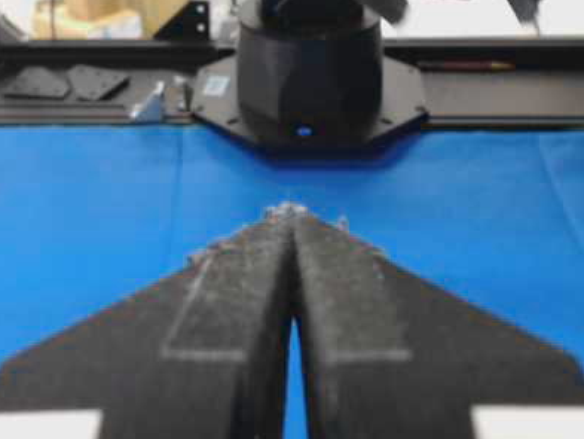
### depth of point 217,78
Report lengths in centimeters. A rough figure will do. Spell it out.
Eighty-three centimetres

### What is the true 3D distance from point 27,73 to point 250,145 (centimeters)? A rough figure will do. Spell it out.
Twenty-seven centimetres

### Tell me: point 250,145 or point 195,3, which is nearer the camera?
Point 250,145

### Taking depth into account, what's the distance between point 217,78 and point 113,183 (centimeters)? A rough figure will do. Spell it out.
Seventeen centimetres

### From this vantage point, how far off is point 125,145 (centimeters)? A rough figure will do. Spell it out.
Seventy-seven centimetres

